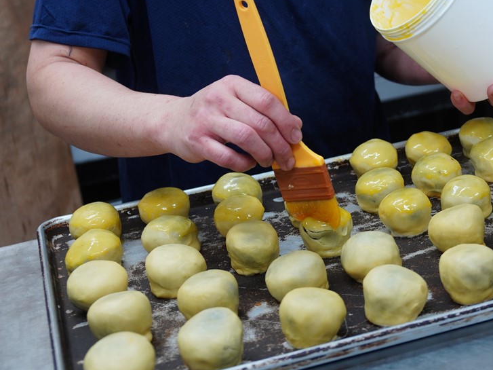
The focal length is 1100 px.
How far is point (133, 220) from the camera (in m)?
1.102
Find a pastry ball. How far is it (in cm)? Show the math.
Location: (311, 316)
Endpoints: (281, 326), (344, 304)
Span in the image = sqrt((344 - 281)^2 + (326 - 304)^2) = 67 px
Real span ≈ 5.3 cm
Depth = focal length * real span / span in the image = 1100 * 5.3 / 67 = 87.0 cm
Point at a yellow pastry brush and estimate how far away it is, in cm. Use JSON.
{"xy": [308, 163], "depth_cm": 96.0}
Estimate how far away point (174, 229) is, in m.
1.015
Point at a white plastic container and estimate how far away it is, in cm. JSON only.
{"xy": [454, 18], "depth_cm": 97.9}
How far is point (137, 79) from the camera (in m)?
1.203
